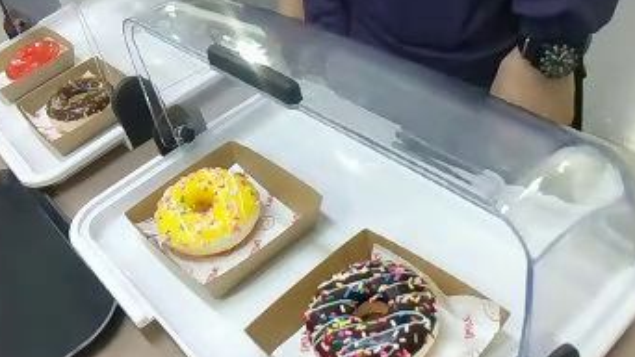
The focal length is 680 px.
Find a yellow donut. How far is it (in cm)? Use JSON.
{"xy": [207, 214], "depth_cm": 56.6}
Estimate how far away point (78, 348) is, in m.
0.539
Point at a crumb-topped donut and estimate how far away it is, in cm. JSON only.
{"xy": [370, 317], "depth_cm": 45.8}
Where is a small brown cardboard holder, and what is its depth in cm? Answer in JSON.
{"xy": [251, 255], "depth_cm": 53.8}
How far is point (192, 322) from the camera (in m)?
0.548
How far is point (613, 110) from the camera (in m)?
1.752
